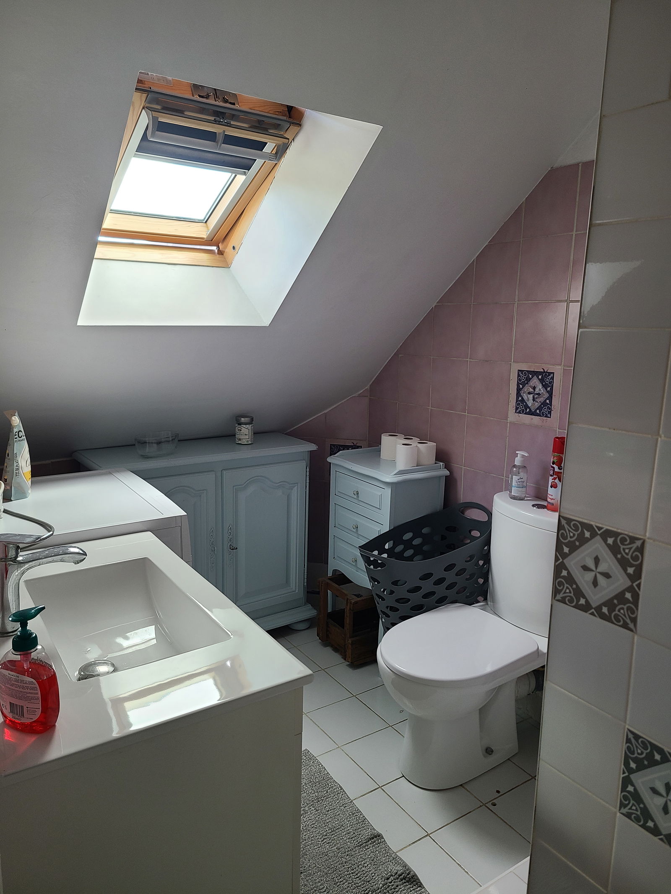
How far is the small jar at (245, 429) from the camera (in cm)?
285.0
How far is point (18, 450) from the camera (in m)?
1.723
